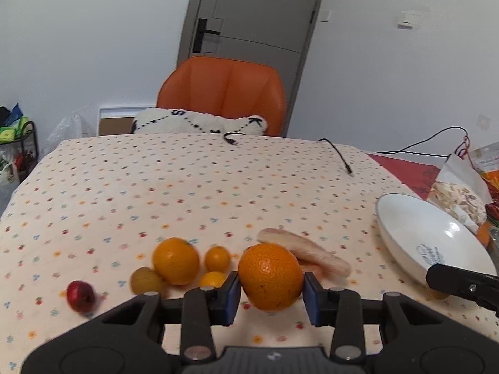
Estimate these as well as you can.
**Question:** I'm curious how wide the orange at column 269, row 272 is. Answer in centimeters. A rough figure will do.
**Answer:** approximately 3 centimeters

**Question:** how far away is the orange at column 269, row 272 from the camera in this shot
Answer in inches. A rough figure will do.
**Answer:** approximately 5 inches

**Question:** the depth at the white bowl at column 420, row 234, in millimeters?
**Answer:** approximately 338 millimeters

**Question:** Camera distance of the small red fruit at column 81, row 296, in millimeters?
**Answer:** approximately 137 millimeters

